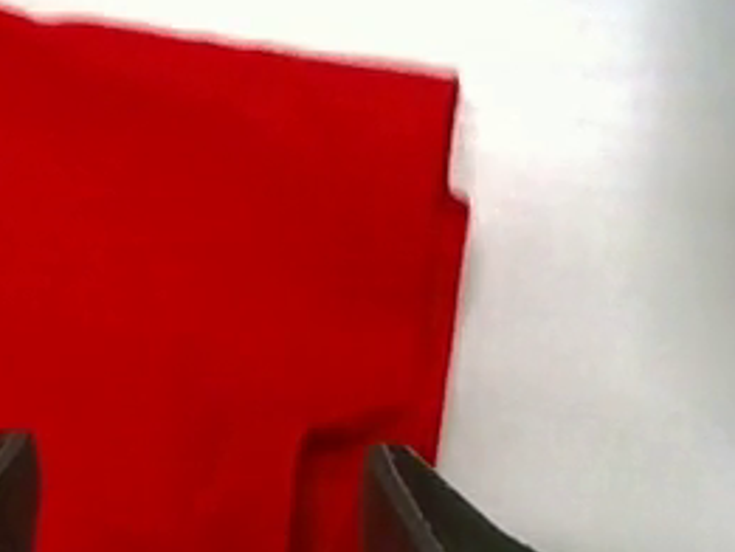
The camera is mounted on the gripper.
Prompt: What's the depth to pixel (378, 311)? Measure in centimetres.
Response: 24.3

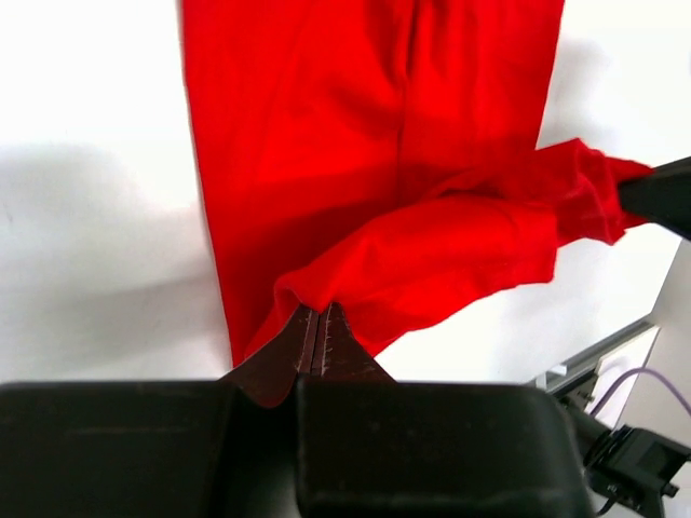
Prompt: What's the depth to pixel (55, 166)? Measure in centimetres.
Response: 15.2

